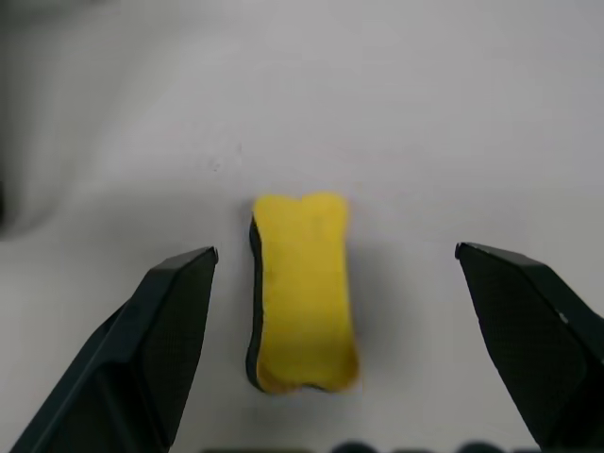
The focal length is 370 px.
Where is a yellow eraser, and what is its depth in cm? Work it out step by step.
Position in the image: (304, 288)
Edge pixels: (296, 198), (303, 386)
Size in the image = √((303 − 296)² + (386 − 198)²) = 188 px
Physical size ≈ 6.6 cm
Depth = focal length × physical size / size in the image = 370 × 6.6 / 188 = 13.0 cm
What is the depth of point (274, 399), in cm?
11.9
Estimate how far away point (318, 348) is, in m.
0.117
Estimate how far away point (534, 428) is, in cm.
7.0
